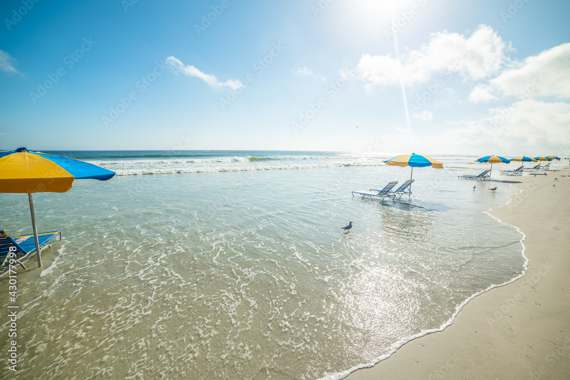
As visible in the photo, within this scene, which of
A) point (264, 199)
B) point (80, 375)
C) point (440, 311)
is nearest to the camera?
point (80, 375)

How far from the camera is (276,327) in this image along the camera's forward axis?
3.28 meters

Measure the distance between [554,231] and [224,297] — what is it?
10.6 m

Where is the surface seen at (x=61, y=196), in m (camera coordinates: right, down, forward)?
(-12.19, 0.37, 11.72)

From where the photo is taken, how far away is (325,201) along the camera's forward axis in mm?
11227

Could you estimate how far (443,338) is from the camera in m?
3.08

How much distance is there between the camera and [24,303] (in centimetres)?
378

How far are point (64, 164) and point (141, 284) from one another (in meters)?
2.77

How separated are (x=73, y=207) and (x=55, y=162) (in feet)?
25.1

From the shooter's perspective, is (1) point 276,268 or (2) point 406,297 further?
(1) point 276,268

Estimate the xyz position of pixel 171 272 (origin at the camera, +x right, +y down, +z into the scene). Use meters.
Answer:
(-2.51, 1.81, 4.75)

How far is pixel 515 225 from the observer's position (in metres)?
7.79

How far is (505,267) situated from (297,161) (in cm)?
4721

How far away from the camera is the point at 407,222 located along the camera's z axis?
27.2 ft

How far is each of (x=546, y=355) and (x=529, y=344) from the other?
0.51 feet

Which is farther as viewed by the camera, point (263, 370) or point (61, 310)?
point (61, 310)

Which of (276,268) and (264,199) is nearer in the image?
(276,268)

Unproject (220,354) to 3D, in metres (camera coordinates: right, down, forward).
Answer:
(-0.85, 2.18, 2.85)

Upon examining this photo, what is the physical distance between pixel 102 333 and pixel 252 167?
2865 centimetres

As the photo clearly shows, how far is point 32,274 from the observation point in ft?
15.1

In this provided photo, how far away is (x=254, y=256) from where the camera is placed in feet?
17.9

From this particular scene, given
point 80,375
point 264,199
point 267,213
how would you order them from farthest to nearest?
point 264,199, point 267,213, point 80,375

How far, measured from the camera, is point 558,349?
9.45 ft
